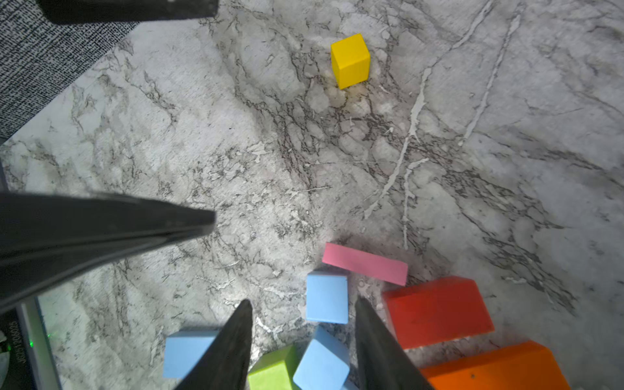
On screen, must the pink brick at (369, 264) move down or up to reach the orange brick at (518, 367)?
down
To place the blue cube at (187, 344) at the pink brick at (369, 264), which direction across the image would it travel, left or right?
right
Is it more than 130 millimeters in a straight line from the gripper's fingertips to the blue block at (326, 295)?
no
